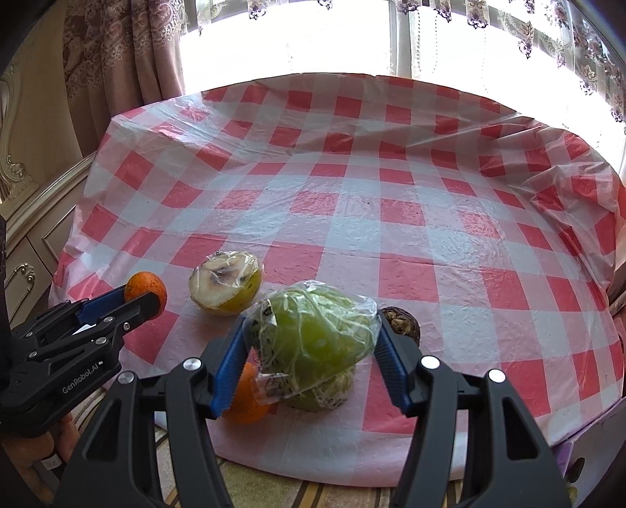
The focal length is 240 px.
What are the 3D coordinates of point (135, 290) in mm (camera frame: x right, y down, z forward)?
(-131, 25, 144)

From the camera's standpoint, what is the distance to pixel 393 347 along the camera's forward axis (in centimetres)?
8.6

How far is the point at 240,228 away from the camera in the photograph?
28.2 centimetres

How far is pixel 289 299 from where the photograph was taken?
3.96 inches

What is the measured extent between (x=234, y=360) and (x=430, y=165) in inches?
18.43

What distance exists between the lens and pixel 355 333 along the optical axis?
0.091 meters

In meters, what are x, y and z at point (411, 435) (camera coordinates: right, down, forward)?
(0.064, 0.115, 0.115)

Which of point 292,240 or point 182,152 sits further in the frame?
point 182,152

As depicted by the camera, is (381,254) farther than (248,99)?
No

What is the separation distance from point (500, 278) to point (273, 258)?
24.4 cm

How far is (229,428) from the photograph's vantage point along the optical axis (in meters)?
0.125

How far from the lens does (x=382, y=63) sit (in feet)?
1.648

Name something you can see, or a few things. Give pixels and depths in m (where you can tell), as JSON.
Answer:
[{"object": "small dark brown fruit", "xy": [403, 326], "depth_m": 0.155}, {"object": "wrapped green fruit", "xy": [317, 338], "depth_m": 0.087}, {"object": "cream cabinet", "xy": [23, 250]}]

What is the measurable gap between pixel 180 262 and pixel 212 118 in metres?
0.388

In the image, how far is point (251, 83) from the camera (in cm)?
46.8

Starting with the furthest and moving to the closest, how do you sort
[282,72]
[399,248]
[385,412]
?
[282,72]
[399,248]
[385,412]

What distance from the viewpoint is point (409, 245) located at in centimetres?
24.4

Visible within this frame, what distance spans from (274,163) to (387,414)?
43.0 cm
